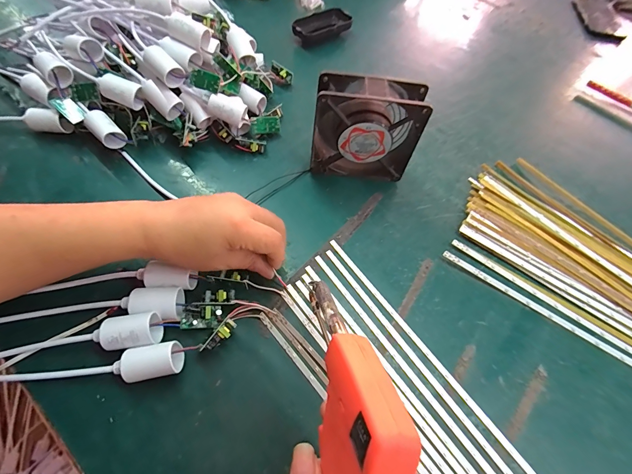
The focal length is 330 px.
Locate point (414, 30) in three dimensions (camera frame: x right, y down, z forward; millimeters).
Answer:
(190, -398, 629)

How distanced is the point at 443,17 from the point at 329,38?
0.850ft

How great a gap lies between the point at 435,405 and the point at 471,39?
0.65 meters

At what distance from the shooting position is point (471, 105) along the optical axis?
1.713ft

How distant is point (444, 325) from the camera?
13.31 inches

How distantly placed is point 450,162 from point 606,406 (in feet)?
1.04

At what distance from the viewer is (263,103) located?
45.2 centimetres

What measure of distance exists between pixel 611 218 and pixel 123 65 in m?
0.66

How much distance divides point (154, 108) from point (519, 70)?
1.991 ft

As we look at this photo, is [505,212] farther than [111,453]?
Yes

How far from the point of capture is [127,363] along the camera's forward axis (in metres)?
0.28

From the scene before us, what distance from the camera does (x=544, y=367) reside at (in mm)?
325

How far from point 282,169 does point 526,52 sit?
55.1cm

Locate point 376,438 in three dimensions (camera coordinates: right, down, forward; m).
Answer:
(0.028, 0.094, 0.153)

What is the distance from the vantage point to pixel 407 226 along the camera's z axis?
0.40m

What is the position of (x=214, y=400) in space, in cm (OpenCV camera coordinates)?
(-8.8, 14.2, 28.4)

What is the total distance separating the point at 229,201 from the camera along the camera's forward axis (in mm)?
284

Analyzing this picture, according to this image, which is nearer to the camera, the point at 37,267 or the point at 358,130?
the point at 37,267

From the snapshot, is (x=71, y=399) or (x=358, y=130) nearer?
(x=71, y=399)

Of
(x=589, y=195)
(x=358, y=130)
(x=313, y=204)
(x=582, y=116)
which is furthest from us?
(x=582, y=116)

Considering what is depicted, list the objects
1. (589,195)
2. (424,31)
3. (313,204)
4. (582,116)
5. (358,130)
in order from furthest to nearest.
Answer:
(424,31) → (582,116) → (589,195) → (313,204) → (358,130)

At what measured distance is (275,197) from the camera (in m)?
0.40

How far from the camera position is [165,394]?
0.931 ft
